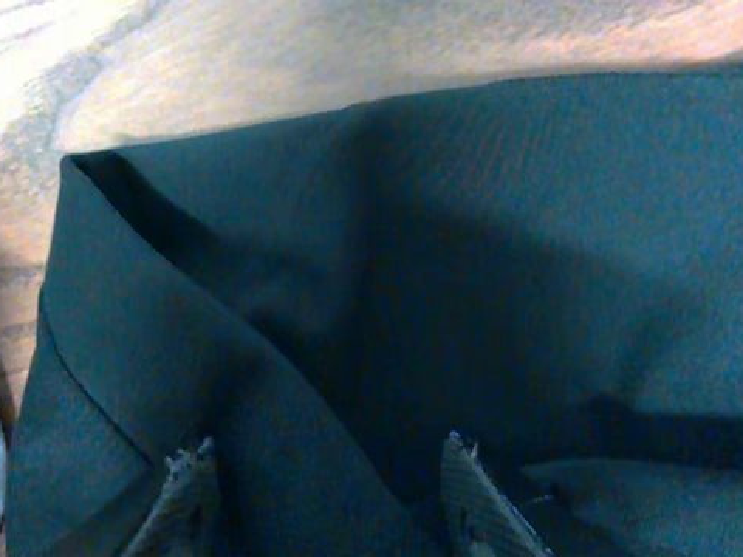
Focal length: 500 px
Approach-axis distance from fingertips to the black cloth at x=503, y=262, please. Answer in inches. 1.0
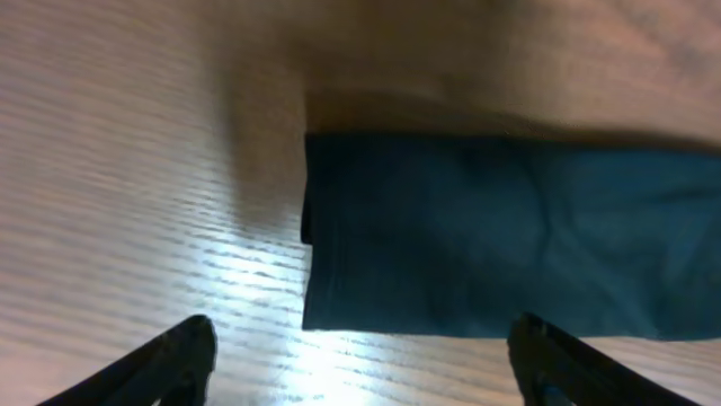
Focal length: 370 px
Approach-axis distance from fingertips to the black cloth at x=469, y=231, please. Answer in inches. 2.4
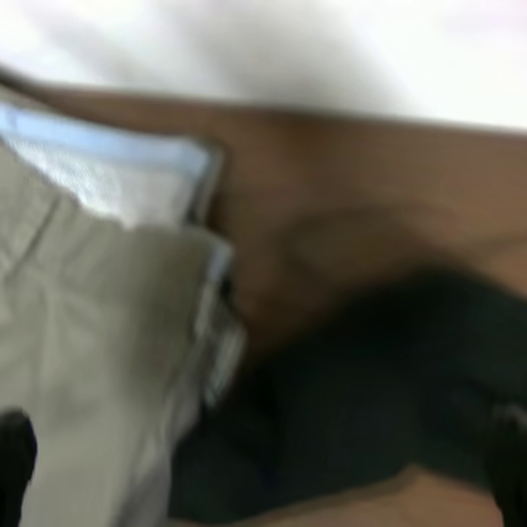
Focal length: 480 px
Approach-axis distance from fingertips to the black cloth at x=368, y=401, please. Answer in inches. 5.3
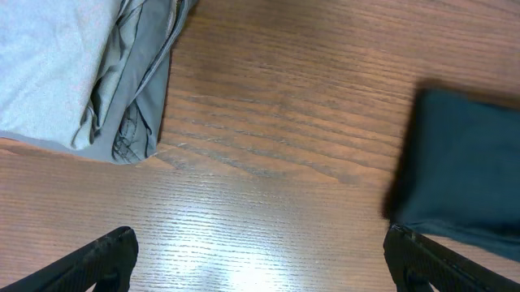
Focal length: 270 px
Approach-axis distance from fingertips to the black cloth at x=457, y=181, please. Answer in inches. 6.2
